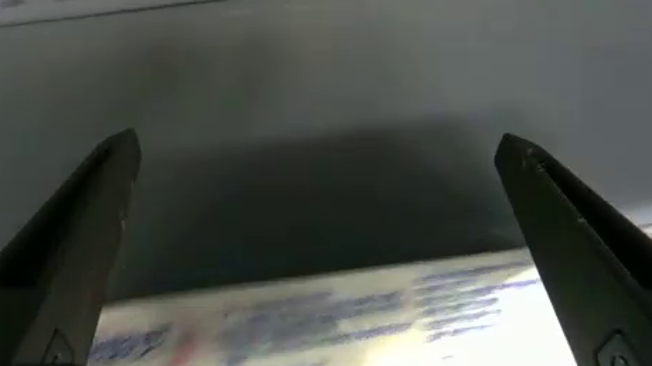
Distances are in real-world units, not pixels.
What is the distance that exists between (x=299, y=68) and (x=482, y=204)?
108mm

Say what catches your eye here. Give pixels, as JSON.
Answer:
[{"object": "toothpaste box", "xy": [328, 329]}]

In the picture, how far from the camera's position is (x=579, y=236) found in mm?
97

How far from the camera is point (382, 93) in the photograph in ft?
0.761

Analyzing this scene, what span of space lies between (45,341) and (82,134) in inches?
5.96

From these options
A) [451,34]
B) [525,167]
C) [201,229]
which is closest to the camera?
[525,167]

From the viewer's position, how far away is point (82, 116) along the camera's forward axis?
0.205m

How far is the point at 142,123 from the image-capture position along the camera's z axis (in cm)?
20.8

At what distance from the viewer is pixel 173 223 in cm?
19.3

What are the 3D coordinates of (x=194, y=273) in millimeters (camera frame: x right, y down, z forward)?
(-54, 37, 187)

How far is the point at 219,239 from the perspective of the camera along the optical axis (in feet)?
0.635

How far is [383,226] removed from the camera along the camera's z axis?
20.6 cm

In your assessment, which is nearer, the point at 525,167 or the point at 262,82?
the point at 525,167

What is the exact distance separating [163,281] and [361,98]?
0.409 ft

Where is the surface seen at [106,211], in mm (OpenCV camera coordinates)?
(-50, 6, 102)

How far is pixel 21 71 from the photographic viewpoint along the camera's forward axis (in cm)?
21.0

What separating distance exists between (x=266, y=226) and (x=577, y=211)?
12.4 cm

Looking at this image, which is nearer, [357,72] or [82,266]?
[82,266]
